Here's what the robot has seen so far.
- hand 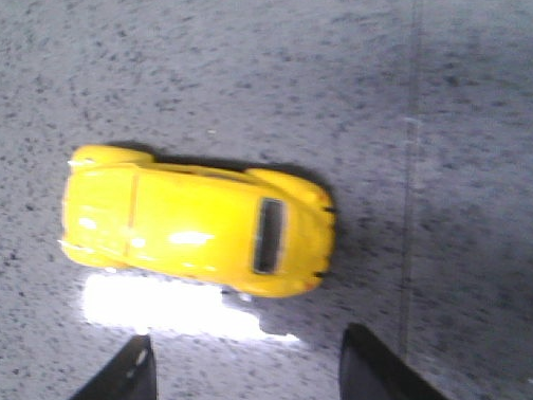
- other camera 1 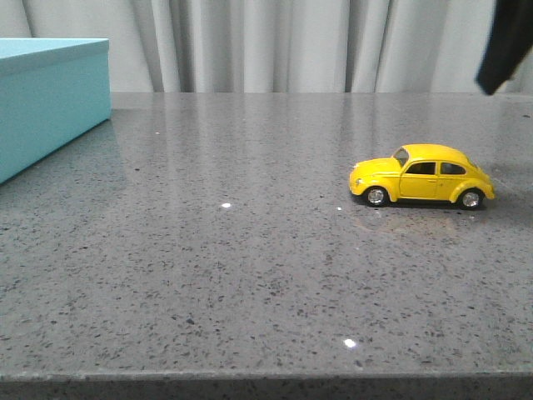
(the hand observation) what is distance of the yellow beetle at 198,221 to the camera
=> approx. 0.180 m
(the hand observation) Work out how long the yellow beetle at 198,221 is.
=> approx. 0.105 m
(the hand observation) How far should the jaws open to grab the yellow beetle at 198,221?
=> approx. 0.040 m
